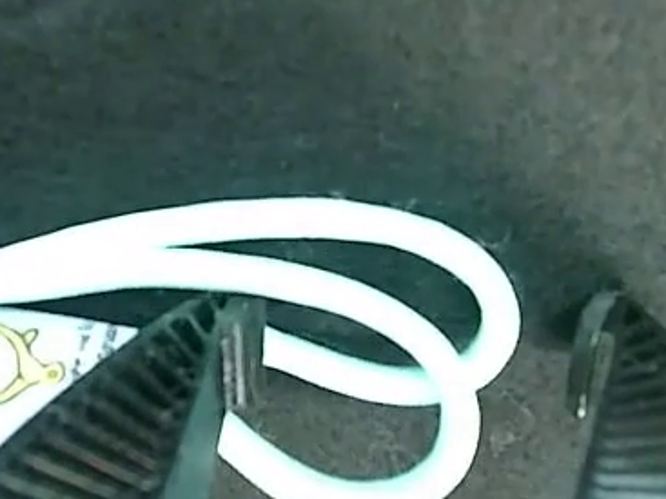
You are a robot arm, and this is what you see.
the depth at point 499,303?
=> That's 142 millimeters.
Compared with point 576,78, is point 104,418 closer to the camera?
=> yes
Measure point 441,17 to point 389,77, straight line.
=> Looks like 13 millimeters.
Point 389,77 — depth?
=> About 132 millimeters.
Checking: how far is point 117,58 from my camera right now?
=> Estimated at 133 millimeters.
Distance of point 585,93 from the lens?
=> Looks like 131 millimeters.
